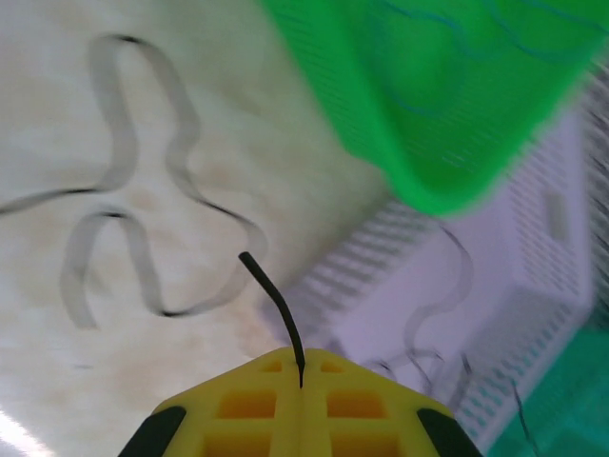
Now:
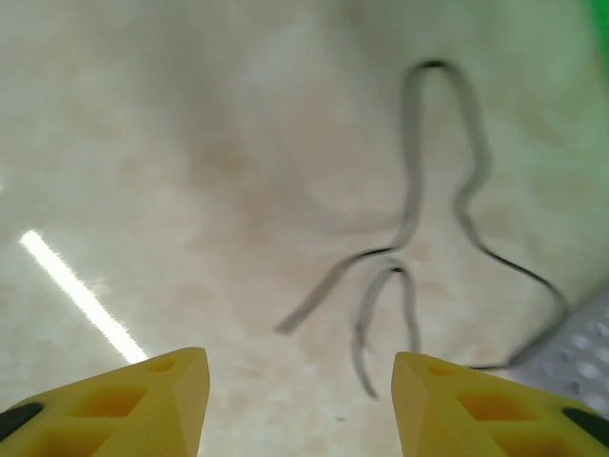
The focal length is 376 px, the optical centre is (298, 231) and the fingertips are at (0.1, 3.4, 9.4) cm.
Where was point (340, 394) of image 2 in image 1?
[76, 339]
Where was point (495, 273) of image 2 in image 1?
[224, 225]
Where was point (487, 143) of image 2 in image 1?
[193, 109]
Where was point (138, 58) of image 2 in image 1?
out of view
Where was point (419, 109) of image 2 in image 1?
[117, 73]
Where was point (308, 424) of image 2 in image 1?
[46, 373]
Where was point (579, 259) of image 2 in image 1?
[307, 215]
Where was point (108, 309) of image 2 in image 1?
out of view
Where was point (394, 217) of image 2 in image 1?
[98, 162]
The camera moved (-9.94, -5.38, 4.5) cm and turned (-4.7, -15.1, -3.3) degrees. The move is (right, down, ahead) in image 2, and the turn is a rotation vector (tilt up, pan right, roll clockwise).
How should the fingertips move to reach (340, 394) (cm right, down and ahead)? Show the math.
In image 1: (76, 339)
Lens distortion: small
Without the rotation = (76, 339) rotated by (4.7, 15.1, 3.3) degrees = (192, 288)
Disparity in x = 192 - 340 = -148 px
Pixels from centre = 192 - 298 = -106 px
Depth = (focal length · move right - pixels from centre · move ahead) / disparity = (376 · (-9.94) - (-106) · 4.5) / (-148) = (-3737.44 - (-477)) / (-148) = -3260.44 / (-148) = 22.0 cm
Right of the camera = (x - centre x) · depth / focal length = (340 - 298) · 22.0 / 376 = 2.5 cm
Down from the camera = (y - centre y) · depth / focal length = (394 - 231) · 22.0 / 376 = 9.5 cm
Offset = (right, down, depth) - fingertips = (2.5, 9.5, 22.0) - (0.1, 3.4, 9.4) = (2.4, 6.1, 12.6) cm
Would closing now pinch that exact spot? no
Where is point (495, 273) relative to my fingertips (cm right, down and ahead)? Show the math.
In image 1: (224, 225)
Lens distortion: small
Without the rotation = (224, 225) rotated by (4.7, 15.1, 3.3) degrees = (325, 193)
Disparity in x = 325 - 495 = -170 px
Pixels from centre = 325 - 298 = 27 px
Depth = (focal length · move right - pixels from centre · move ahead) / disparity = (376 · (-9.94) - 27 · 4.5) / (-170) = (-3737.44 - 121.5) / (-170) = -3858.94 / (-170) = 22.7 cm
Right of the camera = (x - centre x) · depth / focal length = (495 - 298) · 22.7 / 376 = 11.9 cm
Down from the camera = (y - centre y) · depth / focal length = (273 - 231) · 22.7 / 376 = 2.5 cm
Offset = (right, down, depth) - fingertips = (11.9, 2.5, 22.7) - (0.1, 3.4, 9.4) = (11.8, -0.9, 13.3) cm
Would closing now pinch that exact spot? no
